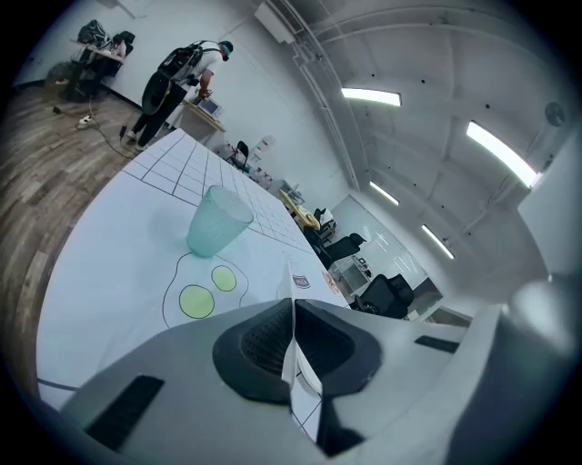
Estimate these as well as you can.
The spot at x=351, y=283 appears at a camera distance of 414.7 centimetres.
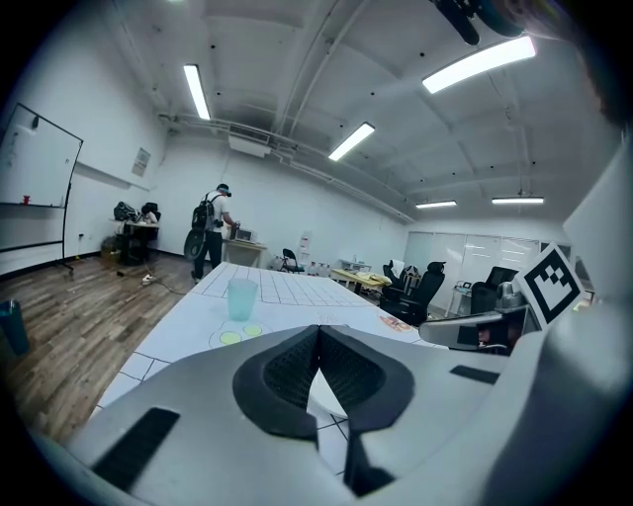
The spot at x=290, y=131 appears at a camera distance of 297.7 centimetres.
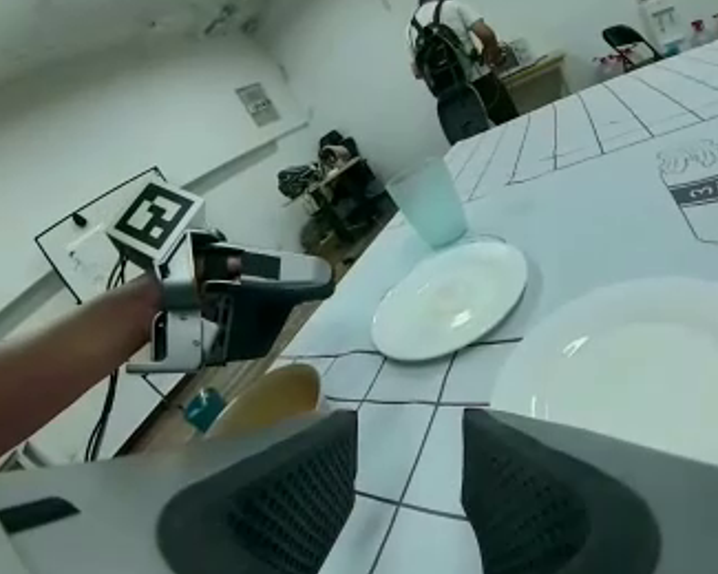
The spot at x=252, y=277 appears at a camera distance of 27.9 centimetres.
